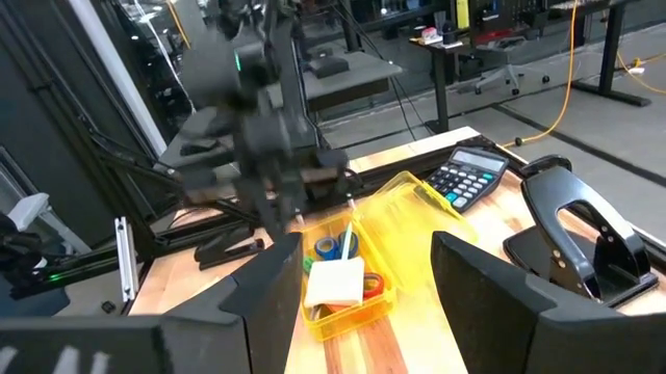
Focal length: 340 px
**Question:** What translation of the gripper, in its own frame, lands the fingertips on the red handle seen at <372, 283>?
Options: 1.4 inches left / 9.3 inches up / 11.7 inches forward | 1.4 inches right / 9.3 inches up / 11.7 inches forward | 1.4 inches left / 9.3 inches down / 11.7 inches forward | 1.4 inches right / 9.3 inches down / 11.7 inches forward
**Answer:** 1.4 inches right / 9.3 inches down / 11.7 inches forward

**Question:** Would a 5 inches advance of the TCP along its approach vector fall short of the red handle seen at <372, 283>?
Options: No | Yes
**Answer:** Yes

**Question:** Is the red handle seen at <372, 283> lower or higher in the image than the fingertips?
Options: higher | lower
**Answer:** lower

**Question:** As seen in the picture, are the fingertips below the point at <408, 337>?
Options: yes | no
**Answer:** no

